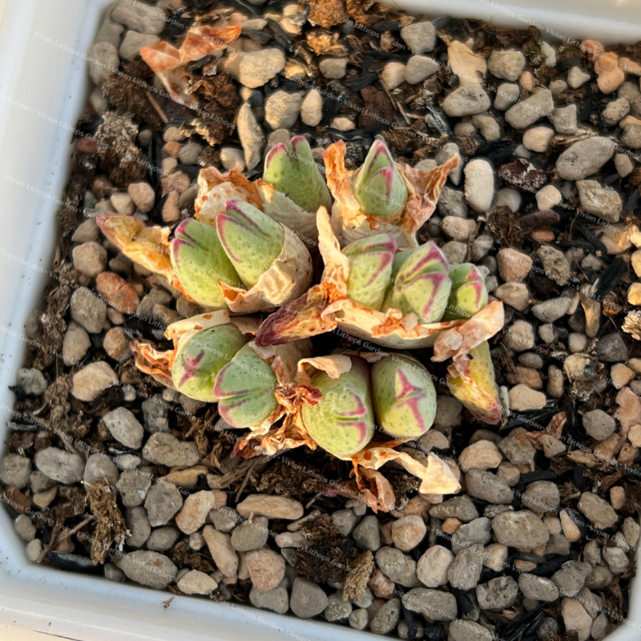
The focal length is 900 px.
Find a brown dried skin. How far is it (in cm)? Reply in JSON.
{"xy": [371, 223], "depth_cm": 10.4}
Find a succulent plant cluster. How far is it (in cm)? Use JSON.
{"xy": [348, 296], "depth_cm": 9.5}
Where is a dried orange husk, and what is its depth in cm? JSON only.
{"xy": [345, 310], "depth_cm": 9.5}
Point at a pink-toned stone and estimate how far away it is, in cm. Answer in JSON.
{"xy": [195, 511], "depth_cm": 11.8}
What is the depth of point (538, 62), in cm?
12.9
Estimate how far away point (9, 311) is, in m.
0.124
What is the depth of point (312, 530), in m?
0.116
